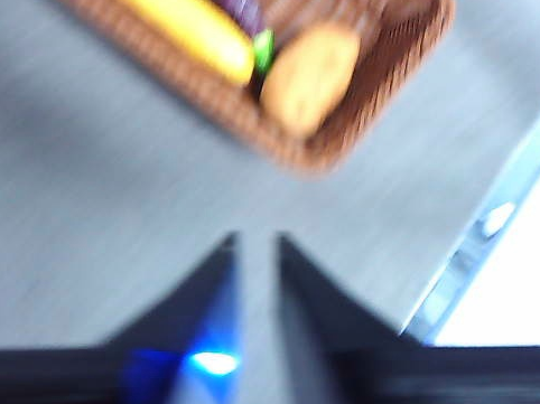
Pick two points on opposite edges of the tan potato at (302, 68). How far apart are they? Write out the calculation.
True size ≈ 7.2 cm
Edge pixels: (280, 52), (342, 98)
Size in pixels = sqrt((342 - 280)^2 + (98 - 52)^2) = 77 px
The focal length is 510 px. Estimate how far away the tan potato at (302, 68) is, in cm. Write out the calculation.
Depth = focal length * true size / size in pixels = 510 * 7.2 / 77 = 47.7 cm
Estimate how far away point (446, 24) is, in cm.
47.6
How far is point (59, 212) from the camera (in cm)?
42.5
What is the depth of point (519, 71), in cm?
57.5
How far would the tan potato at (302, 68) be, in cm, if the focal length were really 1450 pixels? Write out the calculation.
Depth = focal length * true size / size in pixels = 1450 * 7.2 / 77 = 135.6 cm
